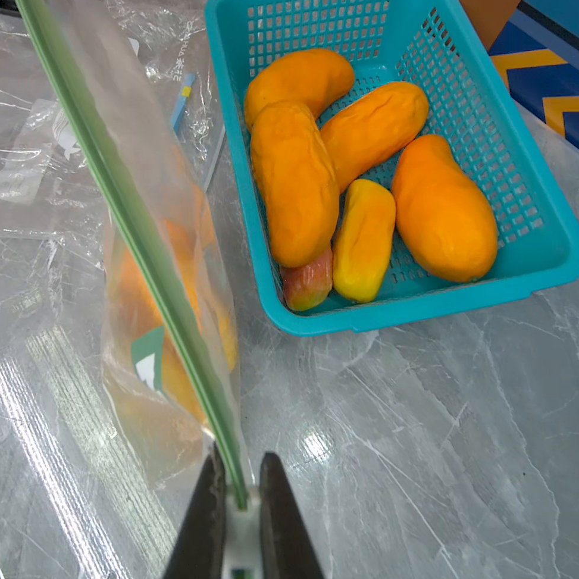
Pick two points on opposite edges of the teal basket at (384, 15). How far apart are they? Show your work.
Real size: about 26.1 cm
Edge pixels: (235, 172), (519, 115)
Size in the image = sqrt((519 - 235)^2 + (172 - 115)^2) = 290 px
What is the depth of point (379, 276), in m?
0.366
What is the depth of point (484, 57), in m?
0.386
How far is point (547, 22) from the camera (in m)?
0.450
